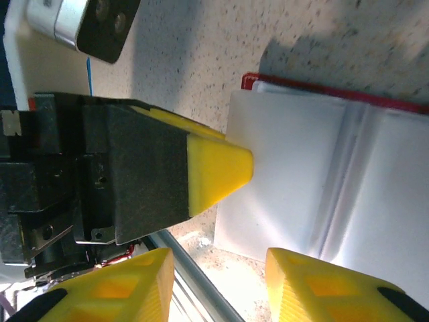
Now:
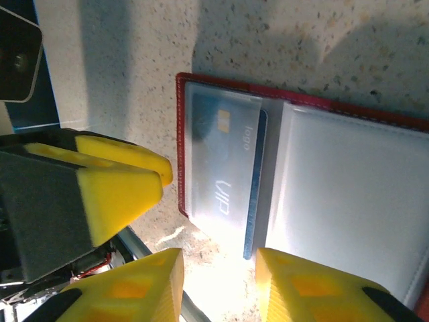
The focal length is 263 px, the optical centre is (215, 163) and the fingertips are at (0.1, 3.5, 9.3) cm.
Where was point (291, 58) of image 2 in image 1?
[379, 62]
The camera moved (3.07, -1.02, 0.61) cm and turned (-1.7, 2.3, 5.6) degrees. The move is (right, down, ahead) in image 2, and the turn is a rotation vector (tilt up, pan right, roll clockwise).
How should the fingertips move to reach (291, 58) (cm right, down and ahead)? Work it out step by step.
In image 1: (379, 62)
Lens distortion: small
Without the rotation = (379, 62) rotated by (1.7, -2.3, -5.6) degrees = (356, 40)
Parallax in x = 356 - 291 = 65 px
Pixels from centre = 356 - 215 = 141 px
Depth = (focal length * move right - pixels from centre * move ahead) / parallax = (263 * 3.07 - 141 * 0.61) / 65 = (807.41 - 86.01) / 65 = 721.4 / 65 = 11.1 cm
Right of the camera = (x - centre x) * depth / focal length = (291 - 215) * 11.1 / 263 = 3.2 cm
Down from the camera = (y - centre y) * depth / focal length = (58 - 163) * 11.1 / 263 = -4.4 cm
From the fingertips = (right, down, depth) - fingertips = (3.2, -4.4, 11.1) - (0.1, 3.5, 9.3) = (3.1, -7.9, 1.8) cm
Between the fingers? no
